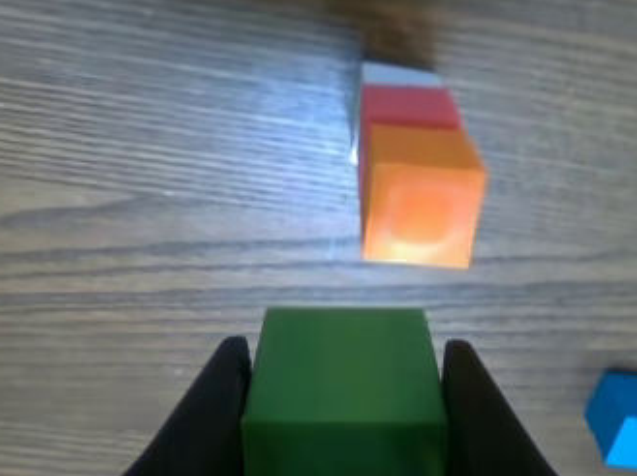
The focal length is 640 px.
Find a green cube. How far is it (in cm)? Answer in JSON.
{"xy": [341, 422], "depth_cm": 7.8}
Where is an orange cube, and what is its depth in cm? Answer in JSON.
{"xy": [424, 177], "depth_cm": 14.5}
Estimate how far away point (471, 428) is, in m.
0.075
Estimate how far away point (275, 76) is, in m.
0.212
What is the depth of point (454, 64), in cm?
21.1
